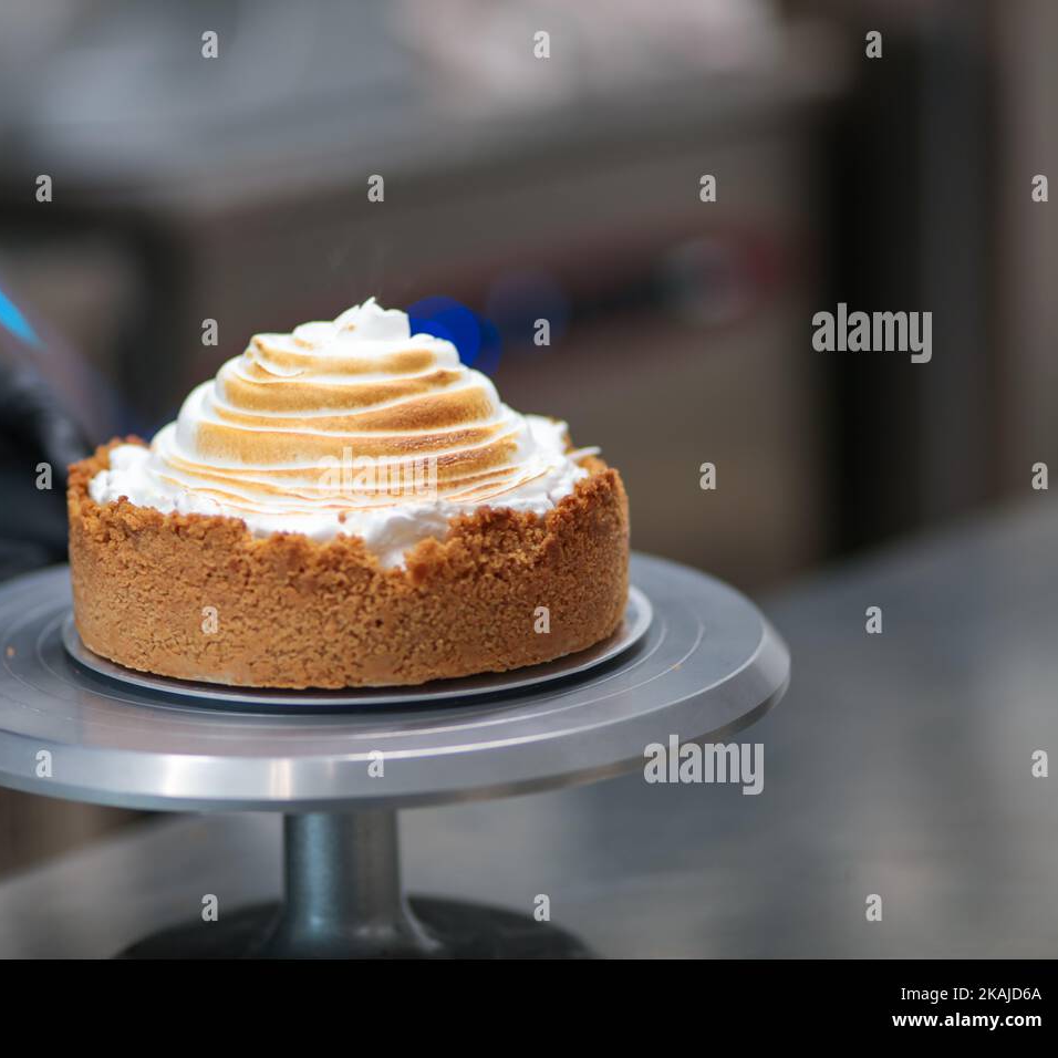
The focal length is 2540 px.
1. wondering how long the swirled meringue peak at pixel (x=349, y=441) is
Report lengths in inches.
It's about 6.6 in long.
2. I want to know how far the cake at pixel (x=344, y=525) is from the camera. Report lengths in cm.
Approximately 84.6 cm.
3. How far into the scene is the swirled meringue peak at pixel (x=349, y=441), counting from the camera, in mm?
Approximately 865 mm.
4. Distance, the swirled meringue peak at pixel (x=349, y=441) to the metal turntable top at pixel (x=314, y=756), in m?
Looks like 0.135 m.
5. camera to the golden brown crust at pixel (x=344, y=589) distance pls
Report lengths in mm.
841 mm from the camera.
